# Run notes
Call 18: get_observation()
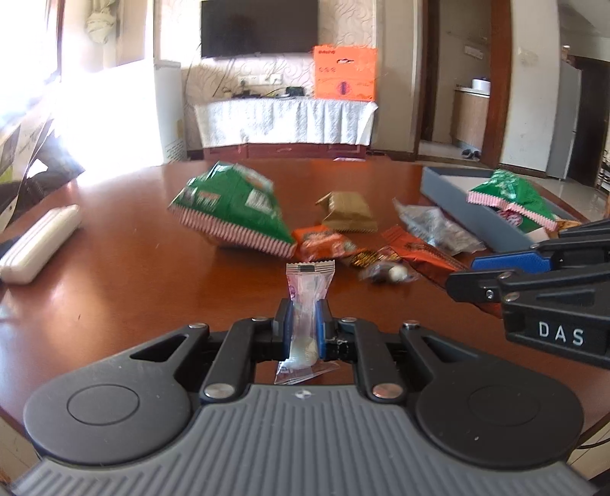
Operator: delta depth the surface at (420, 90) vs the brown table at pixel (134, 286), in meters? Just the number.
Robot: 1.90
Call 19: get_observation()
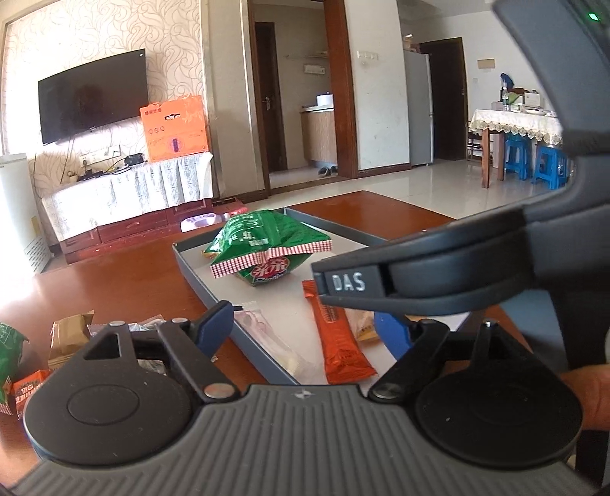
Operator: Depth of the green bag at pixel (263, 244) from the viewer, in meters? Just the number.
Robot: 0.27
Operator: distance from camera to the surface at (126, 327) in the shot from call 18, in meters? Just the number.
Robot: 0.20
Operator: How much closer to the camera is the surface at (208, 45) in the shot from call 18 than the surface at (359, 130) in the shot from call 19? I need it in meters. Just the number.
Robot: 1.05
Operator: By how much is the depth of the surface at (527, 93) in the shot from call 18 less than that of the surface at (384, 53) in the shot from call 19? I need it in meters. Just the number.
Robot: 0.70
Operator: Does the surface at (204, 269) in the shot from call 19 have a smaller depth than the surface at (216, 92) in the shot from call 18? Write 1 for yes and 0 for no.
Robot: 1
